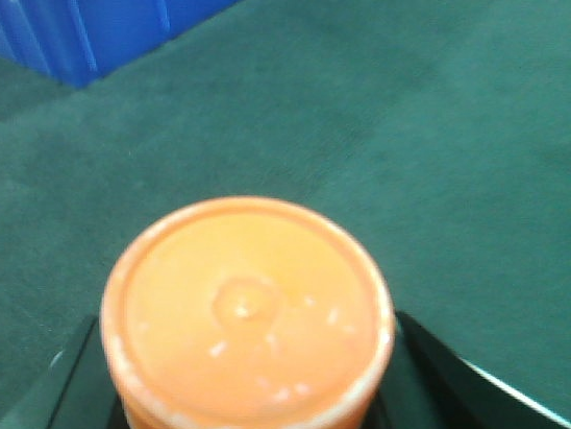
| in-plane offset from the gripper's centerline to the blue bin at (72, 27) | left 141 mm; up 56 mm |
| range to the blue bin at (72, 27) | 465 mm |
